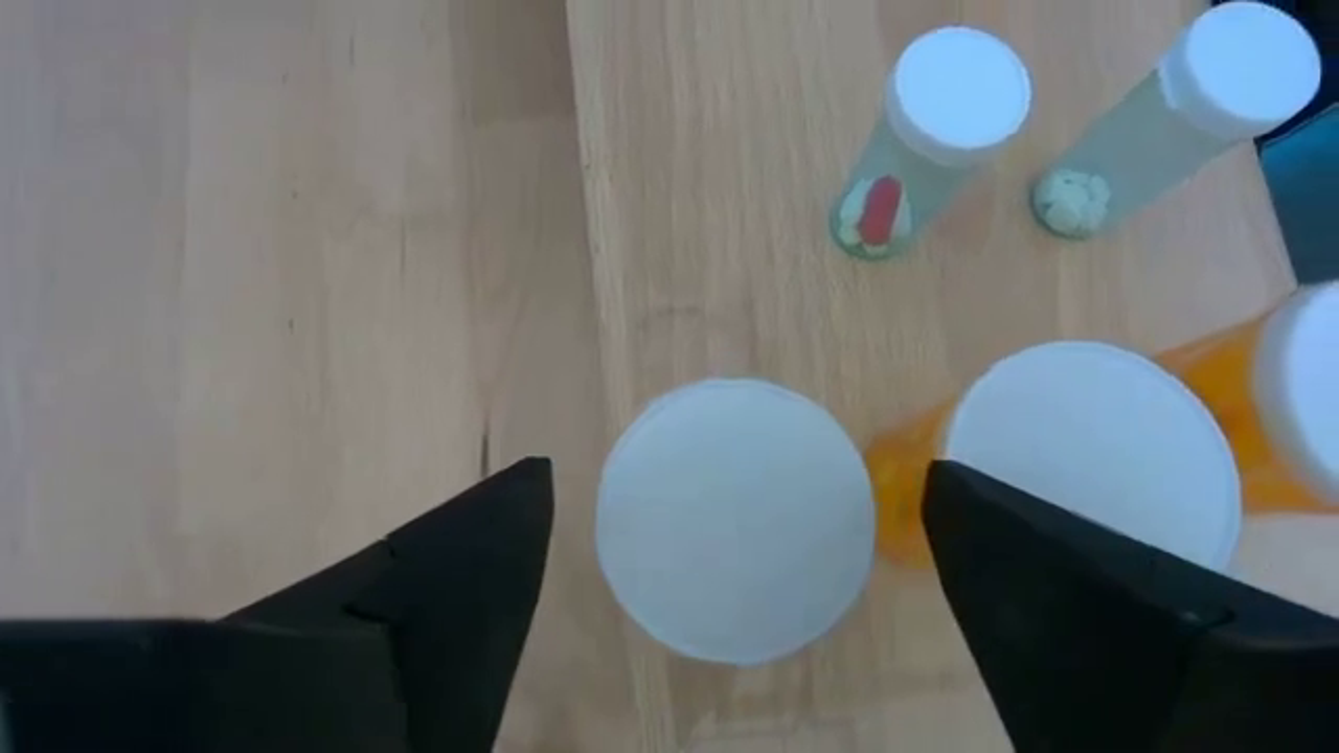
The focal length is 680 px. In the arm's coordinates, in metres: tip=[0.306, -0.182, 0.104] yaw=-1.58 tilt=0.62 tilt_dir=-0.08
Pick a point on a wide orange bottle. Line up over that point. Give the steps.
Wide orange bottle: pixel (733, 519)
Going straight down, the gripper lands at: (738, 501)
Offset right in the picture ≈ -0.001 m
Offset up in the picture ≈ -0.003 m
Picture right, in the arm's axes = (cos(yaw), sin(yaw)) = (cos(-1.58), sin(-1.58)) = (-0.009, -1.000)
Picture up, in the arm's axes = (-sin(yaw), cos(yaw)) = (1.000, -0.009)
Move = offset right × picture right + offset up × picture up = -0.001 × (-0.009, -1.000) + (-0.003) × (1.000, -0.009) = (-0.003, 0.001) m
New position = tip + move = (0.306, -0.182) + (-0.003, 0.001) = (0.303, -0.181) m
Distance to move = √((-0.003)² + 0.001²) = 0.003 m
Lined up before moving (within 0.02 m)? 0.003 < 0.02, so yes
